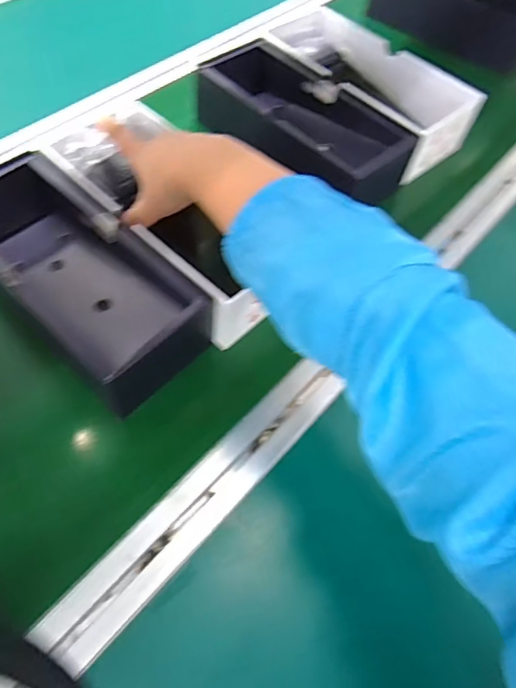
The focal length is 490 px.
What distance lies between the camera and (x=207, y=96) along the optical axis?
59.1 cm

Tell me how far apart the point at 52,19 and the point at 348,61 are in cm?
74.8

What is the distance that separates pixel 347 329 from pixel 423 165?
1.398 ft

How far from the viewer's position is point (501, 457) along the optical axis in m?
0.20

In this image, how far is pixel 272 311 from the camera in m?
0.31

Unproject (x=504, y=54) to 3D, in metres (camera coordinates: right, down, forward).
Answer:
(0.370, -0.436, 0.754)

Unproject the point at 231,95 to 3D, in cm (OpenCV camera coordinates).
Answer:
(-3.1, -28.4, 55.6)

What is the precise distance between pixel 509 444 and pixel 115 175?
45.0 cm

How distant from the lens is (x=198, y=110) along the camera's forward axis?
61.1 cm

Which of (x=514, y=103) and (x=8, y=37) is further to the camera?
(x=8, y=37)

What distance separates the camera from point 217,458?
1.337ft

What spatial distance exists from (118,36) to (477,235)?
0.94 m

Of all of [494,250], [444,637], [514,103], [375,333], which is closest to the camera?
[375,333]

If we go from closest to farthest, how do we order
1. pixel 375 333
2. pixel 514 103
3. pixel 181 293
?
pixel 375 333 → pixel 181 293 → pixel 514 103

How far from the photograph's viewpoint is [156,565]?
0.36 meters

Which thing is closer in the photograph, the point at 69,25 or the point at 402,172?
the point at 402,172

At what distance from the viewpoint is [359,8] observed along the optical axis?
2.573 feet

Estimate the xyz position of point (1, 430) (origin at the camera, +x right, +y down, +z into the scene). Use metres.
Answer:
(-0.225, 0.076, 0.422)

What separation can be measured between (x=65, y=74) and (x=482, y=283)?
99.9cm

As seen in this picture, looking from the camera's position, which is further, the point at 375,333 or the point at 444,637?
the point at 444,637

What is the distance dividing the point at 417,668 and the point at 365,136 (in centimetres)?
50.9

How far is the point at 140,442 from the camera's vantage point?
0.47 m

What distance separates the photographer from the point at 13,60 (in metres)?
1.00
